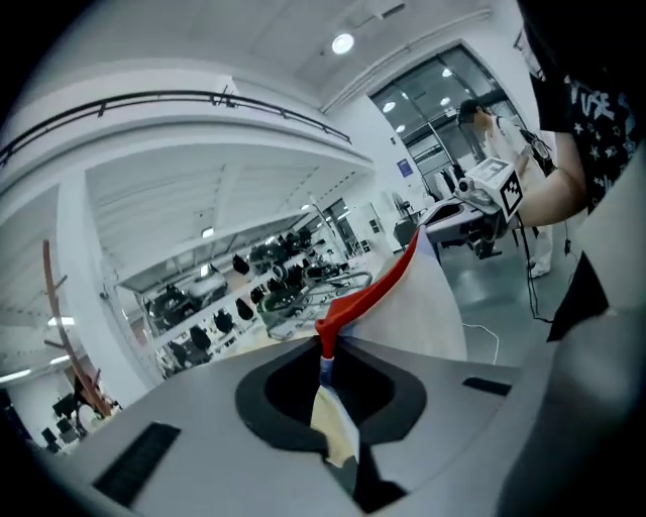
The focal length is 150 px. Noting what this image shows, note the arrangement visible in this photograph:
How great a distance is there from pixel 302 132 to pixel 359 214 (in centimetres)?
306.2

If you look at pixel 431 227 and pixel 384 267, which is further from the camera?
pixel 384 267

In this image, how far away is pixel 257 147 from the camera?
1.318 meters

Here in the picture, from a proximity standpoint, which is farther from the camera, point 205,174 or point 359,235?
point 359,235

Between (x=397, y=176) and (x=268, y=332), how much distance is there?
467.8 cm

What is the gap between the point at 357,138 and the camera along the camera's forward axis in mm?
3746

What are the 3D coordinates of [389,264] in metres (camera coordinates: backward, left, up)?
(-3.810, -1.751, -0.084)

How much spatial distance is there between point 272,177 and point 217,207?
3.524 ft

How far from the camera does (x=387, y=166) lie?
3729 mm

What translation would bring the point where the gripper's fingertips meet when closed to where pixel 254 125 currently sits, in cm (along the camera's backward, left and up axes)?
(-115.3, 74.8, 153.9)

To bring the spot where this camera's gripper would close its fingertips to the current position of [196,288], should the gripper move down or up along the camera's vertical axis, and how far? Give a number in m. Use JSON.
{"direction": "down", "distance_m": 0.139}

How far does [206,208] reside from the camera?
6.869 feet

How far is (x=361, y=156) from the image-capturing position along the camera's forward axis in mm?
3350

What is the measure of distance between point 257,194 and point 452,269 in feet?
11.626

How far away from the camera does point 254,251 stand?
134.7 cm

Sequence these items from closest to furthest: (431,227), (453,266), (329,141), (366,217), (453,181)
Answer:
(431,227)
(453,266)
(329,141)
(453,181)
(366,217)

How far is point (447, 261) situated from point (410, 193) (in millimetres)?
2549

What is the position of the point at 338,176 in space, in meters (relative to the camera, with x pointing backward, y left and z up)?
(-4.043, -0.468, 2.442)

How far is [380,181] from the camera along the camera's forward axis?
13.182ft

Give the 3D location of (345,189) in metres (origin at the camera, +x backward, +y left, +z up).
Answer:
(-4.656, -0.758, 2.331)

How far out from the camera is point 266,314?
1206mm

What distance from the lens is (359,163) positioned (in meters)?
3.207

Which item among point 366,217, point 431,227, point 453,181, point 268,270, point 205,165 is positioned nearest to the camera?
point 431,227

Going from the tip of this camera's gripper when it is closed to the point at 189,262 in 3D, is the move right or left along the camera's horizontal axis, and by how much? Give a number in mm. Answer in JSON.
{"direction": "left", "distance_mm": 1177}

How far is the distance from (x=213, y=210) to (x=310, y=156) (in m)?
1.870

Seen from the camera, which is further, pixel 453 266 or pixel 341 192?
pixel 341 192

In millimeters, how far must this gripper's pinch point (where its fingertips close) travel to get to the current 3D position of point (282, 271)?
1120
